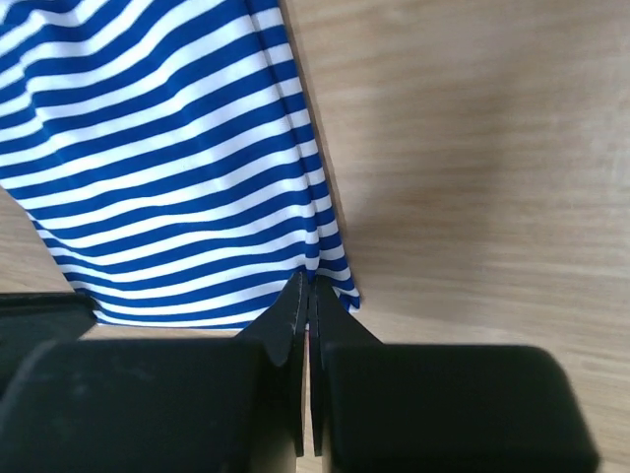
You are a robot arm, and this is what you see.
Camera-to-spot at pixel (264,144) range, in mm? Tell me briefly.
Close to 128 millimeters.
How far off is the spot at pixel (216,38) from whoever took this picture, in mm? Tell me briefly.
The camera is 116 millimeters from the spot at pixel (216,38).
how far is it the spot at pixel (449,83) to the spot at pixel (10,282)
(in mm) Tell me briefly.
Around 364 millimeters, point to point.
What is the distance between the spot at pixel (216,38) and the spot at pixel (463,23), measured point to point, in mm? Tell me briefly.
Roughly 71 millimeters in a straight line.
